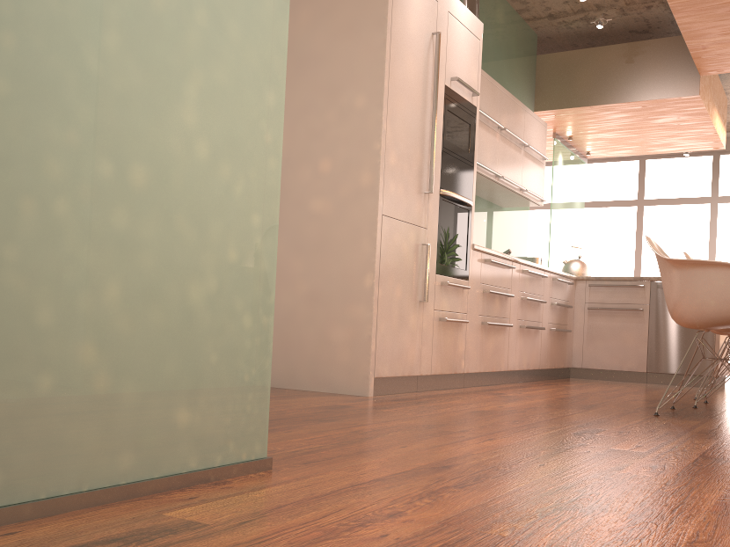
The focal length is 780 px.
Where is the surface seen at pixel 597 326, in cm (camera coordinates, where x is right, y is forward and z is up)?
(202, 668, -46)

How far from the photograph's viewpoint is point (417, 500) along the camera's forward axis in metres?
1.45

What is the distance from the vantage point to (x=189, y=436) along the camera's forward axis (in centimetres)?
150

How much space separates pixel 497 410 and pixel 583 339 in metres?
3.60

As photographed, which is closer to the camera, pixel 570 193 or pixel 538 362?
pixel 538 362

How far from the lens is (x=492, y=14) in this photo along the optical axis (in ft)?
22.7

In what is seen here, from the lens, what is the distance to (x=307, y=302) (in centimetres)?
401

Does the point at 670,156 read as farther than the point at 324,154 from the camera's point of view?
Yes

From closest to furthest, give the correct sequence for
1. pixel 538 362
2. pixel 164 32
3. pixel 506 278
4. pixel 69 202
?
pixel 69 202
pixel 164 32
pixel 506 278
pixel 538 362

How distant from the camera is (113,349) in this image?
1.35 meters

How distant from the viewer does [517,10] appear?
7414 mm

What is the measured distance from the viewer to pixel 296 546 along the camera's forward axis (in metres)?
1.11

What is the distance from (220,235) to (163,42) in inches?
14.7

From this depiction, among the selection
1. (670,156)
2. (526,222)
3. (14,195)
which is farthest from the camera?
(670,156)

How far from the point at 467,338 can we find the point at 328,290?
4.00 ft

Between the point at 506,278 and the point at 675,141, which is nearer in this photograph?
the point at 506,278

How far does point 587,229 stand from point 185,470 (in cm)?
1117

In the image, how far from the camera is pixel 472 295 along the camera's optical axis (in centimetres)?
485

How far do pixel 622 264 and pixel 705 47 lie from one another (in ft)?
18.2

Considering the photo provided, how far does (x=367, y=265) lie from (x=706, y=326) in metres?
1.62

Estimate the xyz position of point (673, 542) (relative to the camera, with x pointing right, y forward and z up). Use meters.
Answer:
(0.50, 1.23, -0.44)

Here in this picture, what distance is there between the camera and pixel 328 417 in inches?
110

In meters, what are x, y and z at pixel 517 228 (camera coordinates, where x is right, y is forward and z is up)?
(1.48, 7.56, 0.44)
